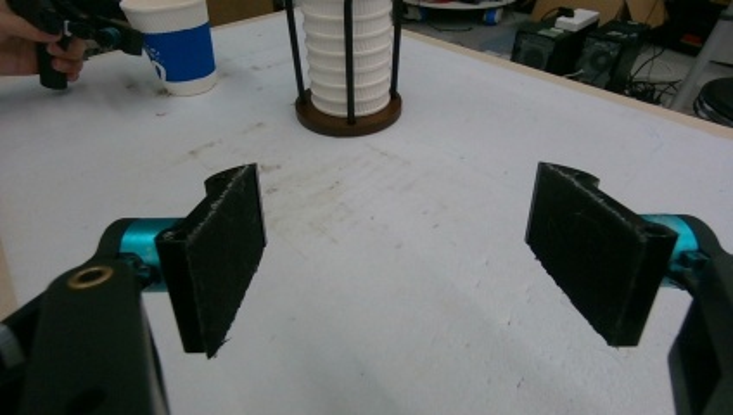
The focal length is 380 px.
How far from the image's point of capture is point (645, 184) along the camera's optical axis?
0.290 m

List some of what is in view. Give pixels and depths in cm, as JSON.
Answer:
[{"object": "single paper cup", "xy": [177, 47], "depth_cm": 37.8}]

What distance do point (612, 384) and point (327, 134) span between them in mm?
274

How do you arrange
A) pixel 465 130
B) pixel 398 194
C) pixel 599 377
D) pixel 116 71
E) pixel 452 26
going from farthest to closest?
1. pixel 452 26
2. pixel 116 71
3. pixel 465 130
4. pixel 398 194
5. pixel 599 377

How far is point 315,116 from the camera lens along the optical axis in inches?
13.93

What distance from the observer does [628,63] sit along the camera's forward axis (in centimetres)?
156.6

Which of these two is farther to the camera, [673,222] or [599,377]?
[599,377]

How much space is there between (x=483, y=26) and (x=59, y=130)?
111.52 inches

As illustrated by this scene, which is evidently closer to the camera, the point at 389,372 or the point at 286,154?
the point at 389,372

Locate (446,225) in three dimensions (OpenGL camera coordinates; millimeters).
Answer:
(55, -13, -259)

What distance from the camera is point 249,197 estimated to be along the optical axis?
10.1cm

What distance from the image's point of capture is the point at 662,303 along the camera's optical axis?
0.210m

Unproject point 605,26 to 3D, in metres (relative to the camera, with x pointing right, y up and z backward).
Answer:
(1.000, 0.752, -1.557)

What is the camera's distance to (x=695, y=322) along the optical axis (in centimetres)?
6.4

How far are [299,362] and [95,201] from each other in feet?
0.699

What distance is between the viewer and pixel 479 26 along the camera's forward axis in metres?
2.665

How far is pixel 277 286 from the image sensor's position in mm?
223

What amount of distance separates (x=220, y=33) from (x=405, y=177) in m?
0.454
